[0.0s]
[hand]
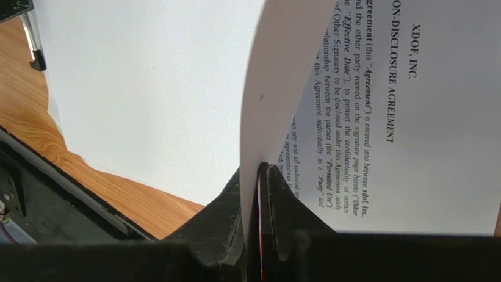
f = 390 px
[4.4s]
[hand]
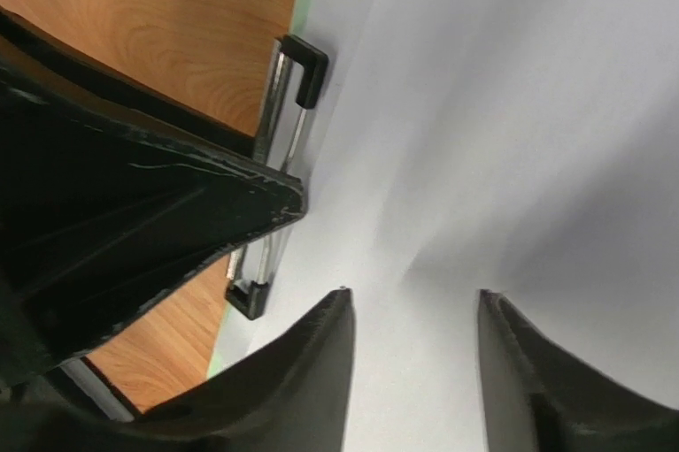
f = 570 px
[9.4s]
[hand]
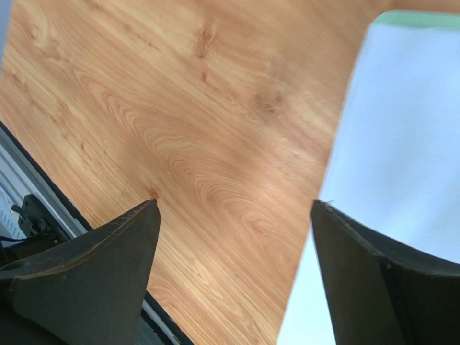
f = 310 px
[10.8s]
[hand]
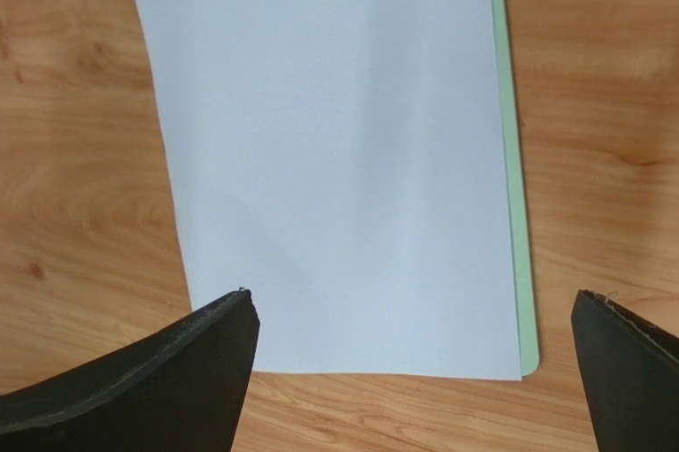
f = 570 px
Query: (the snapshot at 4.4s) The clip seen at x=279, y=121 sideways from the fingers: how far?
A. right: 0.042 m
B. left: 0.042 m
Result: B
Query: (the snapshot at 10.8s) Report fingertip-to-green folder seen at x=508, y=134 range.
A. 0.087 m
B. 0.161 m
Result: B
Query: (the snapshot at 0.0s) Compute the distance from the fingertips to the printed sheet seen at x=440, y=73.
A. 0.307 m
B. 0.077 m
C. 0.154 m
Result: B
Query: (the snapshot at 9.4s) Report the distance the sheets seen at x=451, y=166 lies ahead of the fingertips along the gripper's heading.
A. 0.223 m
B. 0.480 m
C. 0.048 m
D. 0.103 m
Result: C
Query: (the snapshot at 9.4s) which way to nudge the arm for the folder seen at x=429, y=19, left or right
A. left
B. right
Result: B
